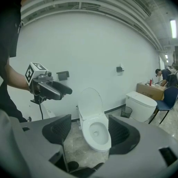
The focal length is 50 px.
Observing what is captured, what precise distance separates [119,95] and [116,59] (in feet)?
2.755

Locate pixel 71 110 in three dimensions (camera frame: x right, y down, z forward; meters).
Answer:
(-0.357, 0.452, 1.017)

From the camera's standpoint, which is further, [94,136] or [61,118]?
[94,136]

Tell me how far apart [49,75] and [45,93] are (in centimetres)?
9.8

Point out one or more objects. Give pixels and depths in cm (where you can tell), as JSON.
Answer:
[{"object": "lid", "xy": [90, 98], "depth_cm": 72.1}, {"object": "toilet seat", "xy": [100, 146]}]

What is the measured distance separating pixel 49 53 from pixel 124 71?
1556 millimetres

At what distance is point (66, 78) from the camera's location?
0.769 meters

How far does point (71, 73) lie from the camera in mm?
843

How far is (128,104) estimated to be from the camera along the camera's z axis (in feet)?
3.312

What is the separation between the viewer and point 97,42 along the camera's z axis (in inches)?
30.78

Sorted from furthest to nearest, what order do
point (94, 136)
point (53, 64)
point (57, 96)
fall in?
point (53, 64), point (94, 136), point (57, 96)

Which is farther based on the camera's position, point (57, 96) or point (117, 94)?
point (117, 94)

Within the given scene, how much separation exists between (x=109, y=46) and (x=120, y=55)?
330mm

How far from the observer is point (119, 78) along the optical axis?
1.075m

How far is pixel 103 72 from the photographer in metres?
0.960

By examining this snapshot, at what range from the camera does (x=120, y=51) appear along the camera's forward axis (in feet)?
2.996

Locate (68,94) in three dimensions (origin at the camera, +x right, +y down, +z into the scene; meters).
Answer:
(-0.373, 0.112, 0.924)

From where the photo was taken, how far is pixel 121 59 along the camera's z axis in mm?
970
